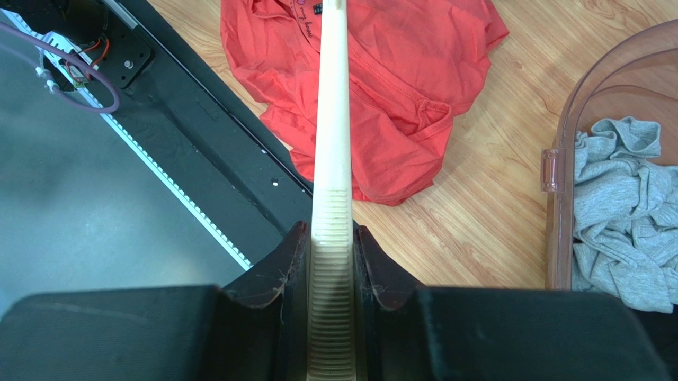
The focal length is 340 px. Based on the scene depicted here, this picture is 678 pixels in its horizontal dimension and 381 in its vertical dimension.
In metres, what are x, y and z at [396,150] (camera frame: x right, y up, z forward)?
(0.060, 0.038, 0.331)

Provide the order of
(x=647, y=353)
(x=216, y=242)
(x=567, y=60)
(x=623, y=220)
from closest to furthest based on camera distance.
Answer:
(x=647, y=353) → (x=623, y=220) → (x=567, y=60) → (x=216, y=242)

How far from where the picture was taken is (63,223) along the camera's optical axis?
0.485 meters

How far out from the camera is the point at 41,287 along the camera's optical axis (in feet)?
1.618

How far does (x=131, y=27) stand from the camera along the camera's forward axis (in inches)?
18.23

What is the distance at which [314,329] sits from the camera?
4.29 inches

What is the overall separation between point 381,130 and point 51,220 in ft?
1.615

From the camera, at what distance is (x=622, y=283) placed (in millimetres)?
332

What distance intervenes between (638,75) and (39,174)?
74.0cm

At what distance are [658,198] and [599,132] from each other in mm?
81

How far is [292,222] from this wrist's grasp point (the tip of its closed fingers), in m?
0.286

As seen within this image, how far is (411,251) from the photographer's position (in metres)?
0.408

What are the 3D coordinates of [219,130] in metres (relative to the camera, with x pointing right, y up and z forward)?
(-0.151, 0.077, 0.445)

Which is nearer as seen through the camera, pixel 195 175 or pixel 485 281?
pixel 485 281

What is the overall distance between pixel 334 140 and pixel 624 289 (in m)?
0.362

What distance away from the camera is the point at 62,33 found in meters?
0.416

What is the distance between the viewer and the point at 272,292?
2.85 inches

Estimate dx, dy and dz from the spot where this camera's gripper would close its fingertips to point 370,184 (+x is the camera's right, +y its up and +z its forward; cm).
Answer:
(3.7, 2.2, 19.4)

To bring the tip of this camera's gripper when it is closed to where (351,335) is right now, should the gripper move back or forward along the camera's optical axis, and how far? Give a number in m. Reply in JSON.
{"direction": "back", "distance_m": 0.041}

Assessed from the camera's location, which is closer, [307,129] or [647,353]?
[647,353]

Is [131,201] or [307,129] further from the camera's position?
[131,201]

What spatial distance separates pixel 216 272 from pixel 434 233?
0.282m

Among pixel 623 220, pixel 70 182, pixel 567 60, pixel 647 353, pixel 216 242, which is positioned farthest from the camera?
pixel 70 182

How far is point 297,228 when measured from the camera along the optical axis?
131 millimetres

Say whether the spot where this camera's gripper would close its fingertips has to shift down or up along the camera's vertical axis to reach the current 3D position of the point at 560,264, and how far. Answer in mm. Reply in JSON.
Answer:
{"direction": "down", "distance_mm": 47}

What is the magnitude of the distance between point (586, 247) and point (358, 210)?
0.242 metres

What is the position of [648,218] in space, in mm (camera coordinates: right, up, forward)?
(309, -29, 333)
